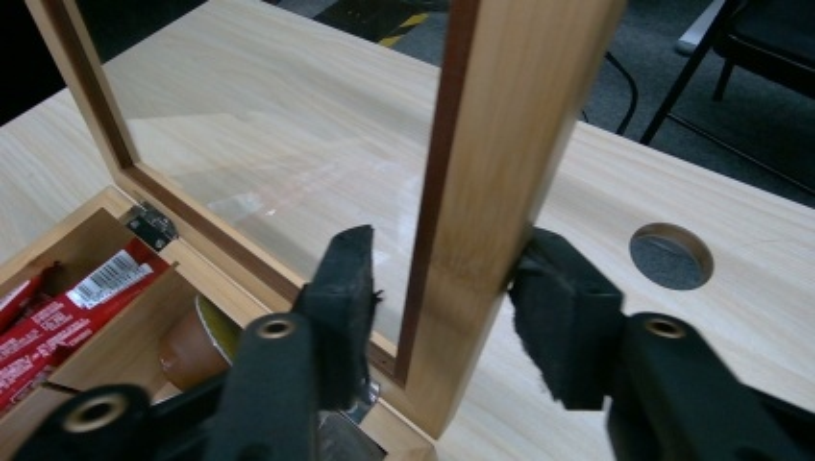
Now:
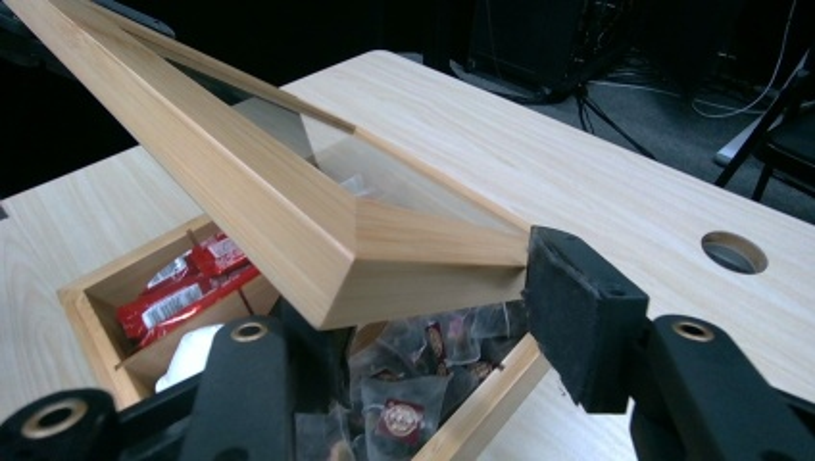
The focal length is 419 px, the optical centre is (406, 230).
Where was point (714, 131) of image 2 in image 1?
[675, 13]
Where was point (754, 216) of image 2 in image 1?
[701, 190]
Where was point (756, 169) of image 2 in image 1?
[720, 59]
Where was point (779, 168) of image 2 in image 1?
[741, 64]
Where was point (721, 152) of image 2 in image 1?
[684, 39]
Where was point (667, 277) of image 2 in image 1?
hidden
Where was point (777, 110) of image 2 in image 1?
out of view
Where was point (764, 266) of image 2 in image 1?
[708, 270]
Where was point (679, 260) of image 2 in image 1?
hidden
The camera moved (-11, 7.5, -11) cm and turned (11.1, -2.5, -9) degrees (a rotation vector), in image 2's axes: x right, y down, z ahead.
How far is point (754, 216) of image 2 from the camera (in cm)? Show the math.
Same point in image 1: (701, 190)
Lens distortion: small
Without the rotation = (701, 190) rotated by (-11.1, 2.5, 9) degrees = (729, 321)
Shift in y = 321 - 216 = 105 px
Pixels from centre = 321 - 230 = 91 px
Depth = (focal length * move down - pixels from centre * move ahead) / shift = (419 * 7.5 - 91 * (-11)) / 105 = (3142.5 - (-1001)) / 105 = 4143.5 / 105 = 39.5 cm
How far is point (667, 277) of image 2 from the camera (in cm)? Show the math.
Same point in image 1: hidden, so can't triangulate
Estimated depth: about 34.1 cm
